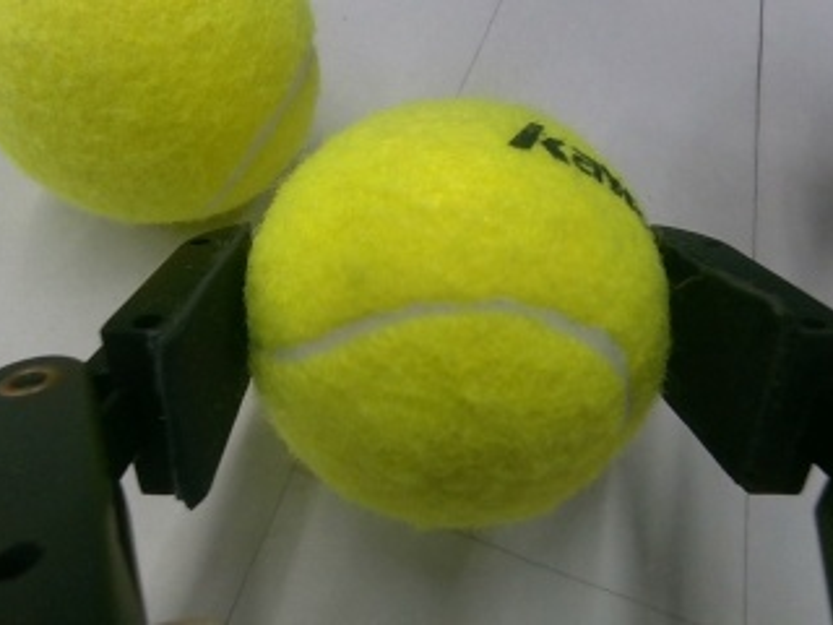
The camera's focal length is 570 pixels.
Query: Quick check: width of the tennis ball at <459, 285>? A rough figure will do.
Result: 2 inches wide.
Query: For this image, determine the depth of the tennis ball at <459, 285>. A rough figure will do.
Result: Close to 2 inches.
